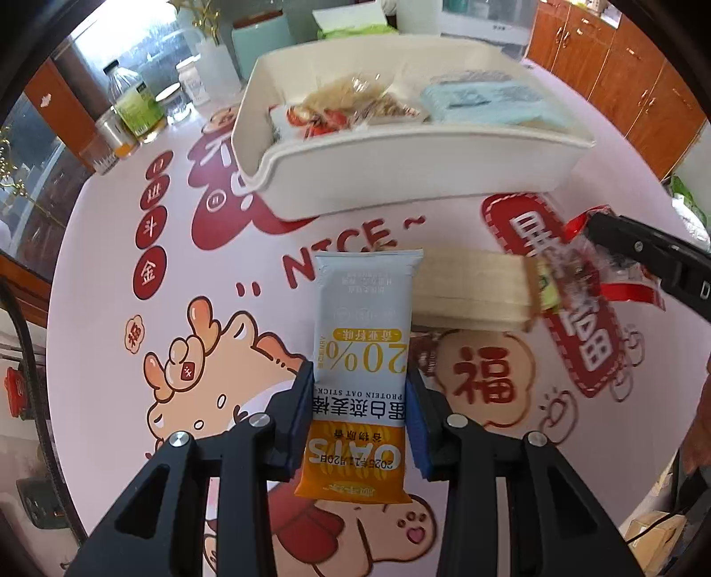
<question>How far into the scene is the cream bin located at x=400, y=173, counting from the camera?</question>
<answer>18.0 centimeters.</answer>
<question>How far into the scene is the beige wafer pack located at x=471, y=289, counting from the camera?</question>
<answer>16.8 centimeters.</answer>
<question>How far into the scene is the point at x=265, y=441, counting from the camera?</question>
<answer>7.0 centimeters.</answer>
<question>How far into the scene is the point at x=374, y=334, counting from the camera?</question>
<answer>10.5 centimeters.</answer>
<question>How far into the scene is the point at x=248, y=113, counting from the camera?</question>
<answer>17.6 centimeters.</answer>
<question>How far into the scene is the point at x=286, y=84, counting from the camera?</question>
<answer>26.5 centimeters.</answer>
